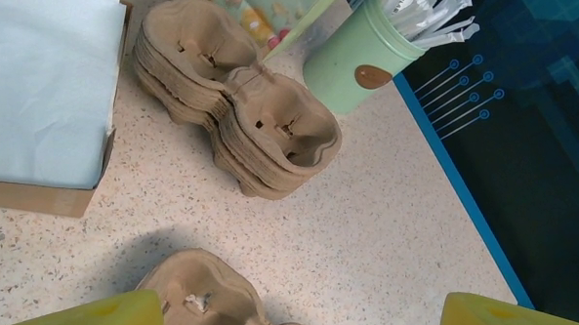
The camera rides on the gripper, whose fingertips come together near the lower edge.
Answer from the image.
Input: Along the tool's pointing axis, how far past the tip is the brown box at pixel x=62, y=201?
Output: 17.0 centimetres from the fingertips.
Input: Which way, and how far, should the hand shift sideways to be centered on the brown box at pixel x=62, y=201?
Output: Best guess: 17.8 centimetres left.
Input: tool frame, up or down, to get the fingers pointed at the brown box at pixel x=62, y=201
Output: Move down.
